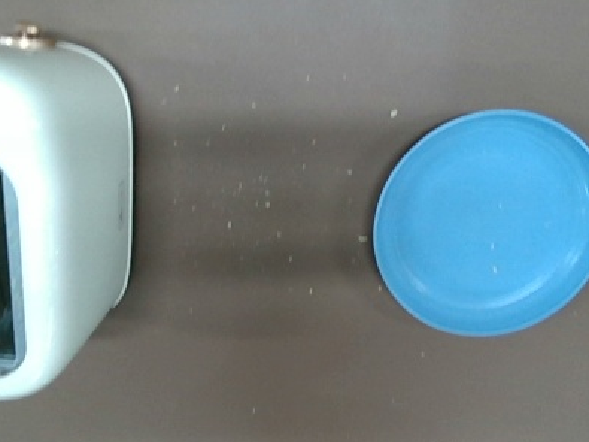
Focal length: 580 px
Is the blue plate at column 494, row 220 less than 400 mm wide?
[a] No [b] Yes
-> [b] Yes
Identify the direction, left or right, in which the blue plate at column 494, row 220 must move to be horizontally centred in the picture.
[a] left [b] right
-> [a] left
